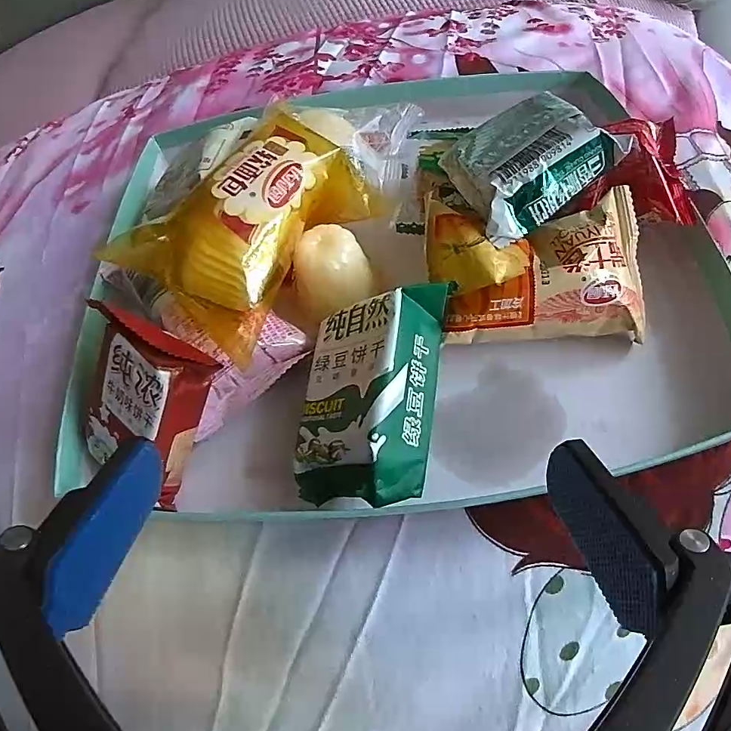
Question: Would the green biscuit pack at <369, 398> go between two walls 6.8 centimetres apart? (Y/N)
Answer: Y

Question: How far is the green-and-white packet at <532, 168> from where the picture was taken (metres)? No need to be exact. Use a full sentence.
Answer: The green-and-white packet at <532, 168> appears at a camera distance of 0.16 metres.

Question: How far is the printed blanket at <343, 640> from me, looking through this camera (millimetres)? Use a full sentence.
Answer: Relative to the camera, the printed blanket at <343, 640> sits at a depth of 134 millimetres.

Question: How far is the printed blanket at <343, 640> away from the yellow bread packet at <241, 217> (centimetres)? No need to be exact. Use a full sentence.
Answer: The printed blanket at <343, 640> and the yellow bread packet at <241, 217> are 15 centimetres apart.

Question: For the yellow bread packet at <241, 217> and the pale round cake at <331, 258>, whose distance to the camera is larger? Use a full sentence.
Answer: Checking the yellow bread packet at <241, 217> against the pale round cake at <331, 258>, the farther from the camera turns out to be the pale round cake.

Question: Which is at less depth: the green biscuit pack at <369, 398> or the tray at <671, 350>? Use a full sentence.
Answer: Of the green biscuit pack at <369, 398> and the tray at <671, 350>, the shallower in depth is the green biscuit pack.

